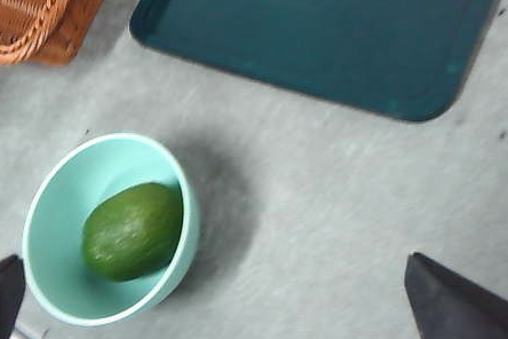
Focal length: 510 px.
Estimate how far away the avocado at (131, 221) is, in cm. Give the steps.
Physical size ≈ 5.7 cm
Edge pixels: (126, 189), (141, 276)
Apparent size = √((141 - 126)² + (276 - 189)²) = 88 px
Distance = focal length × physical size / apparent size = 510 × 5.7 / 88 = 33.0 cm
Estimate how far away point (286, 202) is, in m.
0.337
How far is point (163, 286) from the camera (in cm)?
30.0
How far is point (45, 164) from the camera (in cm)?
43.3
